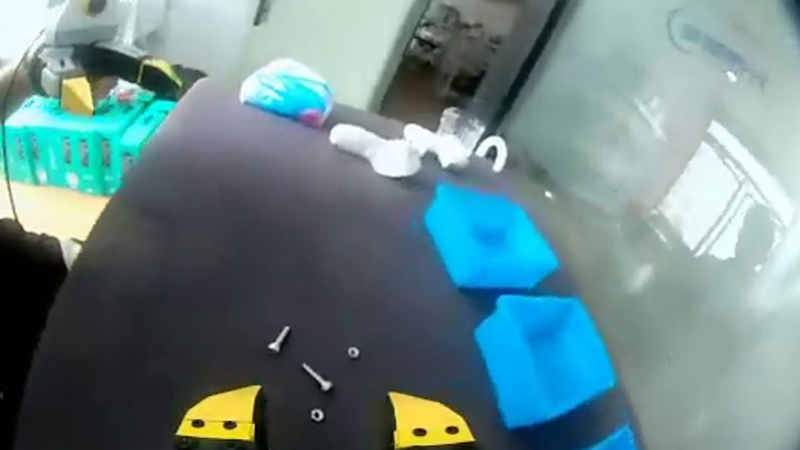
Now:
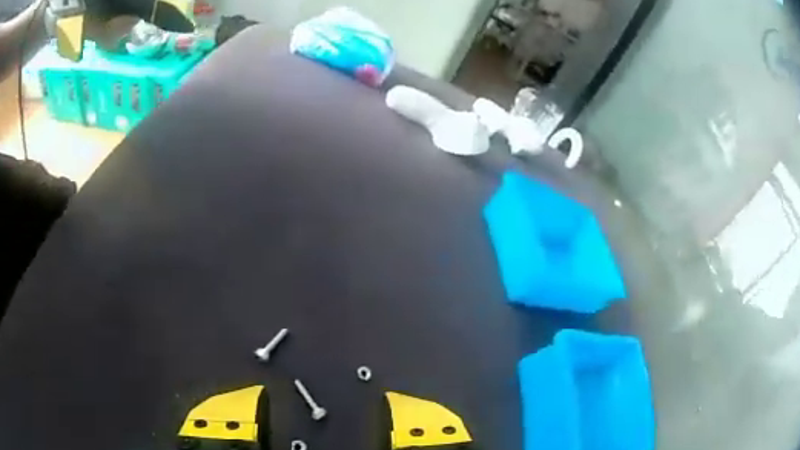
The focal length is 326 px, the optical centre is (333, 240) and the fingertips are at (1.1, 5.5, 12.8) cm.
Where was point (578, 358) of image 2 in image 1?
[523, 319]
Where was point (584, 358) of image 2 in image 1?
[529, 319]
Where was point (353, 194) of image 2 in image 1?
[317, 220]
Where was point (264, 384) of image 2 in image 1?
[262, 384]
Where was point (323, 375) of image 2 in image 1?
[322, 358]
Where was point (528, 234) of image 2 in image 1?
[465, 232]
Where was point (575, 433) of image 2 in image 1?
[532, 372]
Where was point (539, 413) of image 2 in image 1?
[501, 367]
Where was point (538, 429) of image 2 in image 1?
[503, 379]
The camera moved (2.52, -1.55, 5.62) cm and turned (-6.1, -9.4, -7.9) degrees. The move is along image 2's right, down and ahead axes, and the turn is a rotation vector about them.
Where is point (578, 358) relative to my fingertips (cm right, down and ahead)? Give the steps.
Same point in image 1: (523, 319)
Lens distortion: too large to triangulate
Depth by eye ≈ 20.4 cm
Right of the camera ≈ 20.7 cm
Down from the camera ≈ 10.0 cm
From the fingertips = (right, down, depth) - fingertips = (20.7, 10.0, 20.4) - (1.1, 5.5, 12.8) = (19.6, 4.5, 7.6) cm
Would the fingertips close on that exact spot? no
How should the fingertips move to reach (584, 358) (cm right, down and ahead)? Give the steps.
Same point in image 1: (529, 319)
Lens distortion: too large to triangulate
Depth by eye ≈ 20.7 cm
Right of the camera ≈ 21.8 cm
Down from the camera ≈ 10.3 cm
From the fingertips = (right, down, depth) - fingertips = (21.8, 10.3, 20.7) - (1.1, 5.5, 12.8) = (20.7, 4.8, 7.9) cm
Would the fingertips close on that exact spot? no
